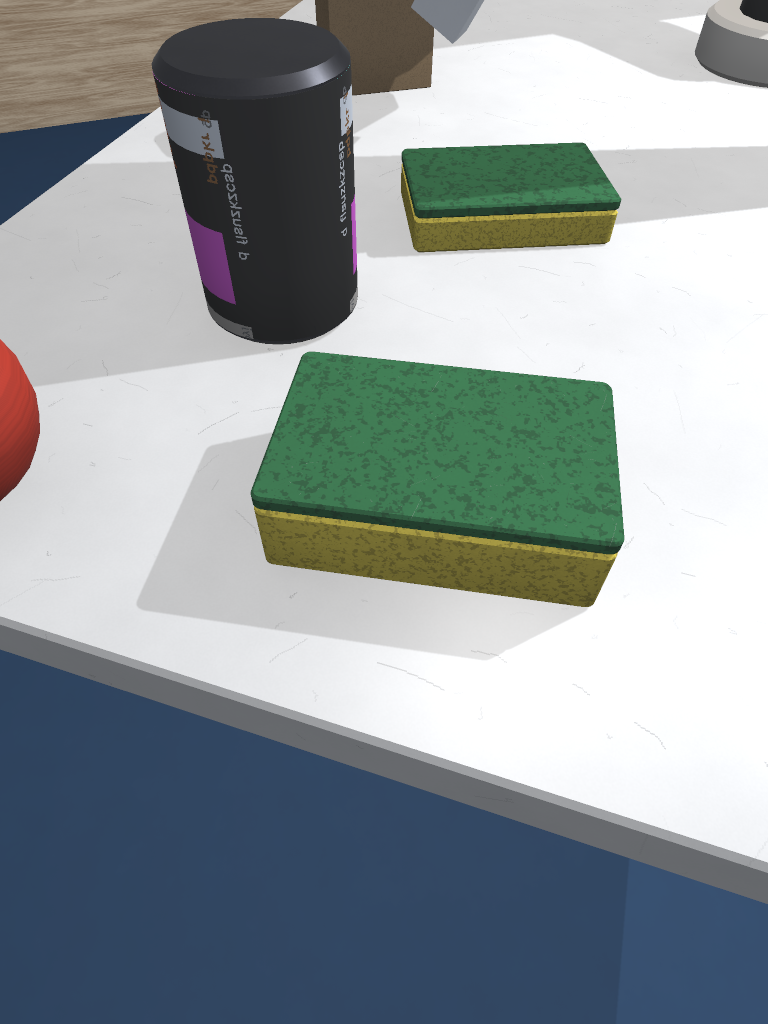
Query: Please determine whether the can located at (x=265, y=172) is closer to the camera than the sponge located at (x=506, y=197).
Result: yep
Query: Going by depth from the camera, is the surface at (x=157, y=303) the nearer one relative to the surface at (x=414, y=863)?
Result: yep
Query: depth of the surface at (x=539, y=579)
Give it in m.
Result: 0.21 m
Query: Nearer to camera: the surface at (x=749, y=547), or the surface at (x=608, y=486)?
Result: the surface at (x=608, y=486)
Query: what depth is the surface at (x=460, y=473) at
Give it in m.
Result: 0.21 m
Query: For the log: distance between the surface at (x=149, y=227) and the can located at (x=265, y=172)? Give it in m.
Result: 0.16 m
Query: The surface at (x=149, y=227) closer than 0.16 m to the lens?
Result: nope
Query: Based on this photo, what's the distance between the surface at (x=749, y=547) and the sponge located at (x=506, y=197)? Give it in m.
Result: 0.22 m
